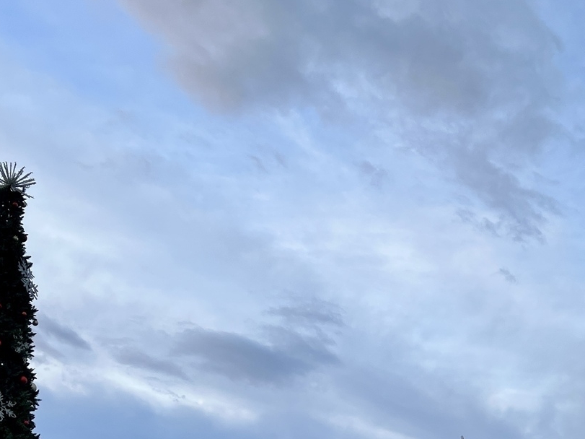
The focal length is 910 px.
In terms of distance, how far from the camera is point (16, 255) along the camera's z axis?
1818cm

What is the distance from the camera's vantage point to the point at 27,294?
716 inches

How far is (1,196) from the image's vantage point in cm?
1868

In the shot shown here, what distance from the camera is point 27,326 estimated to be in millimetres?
17962
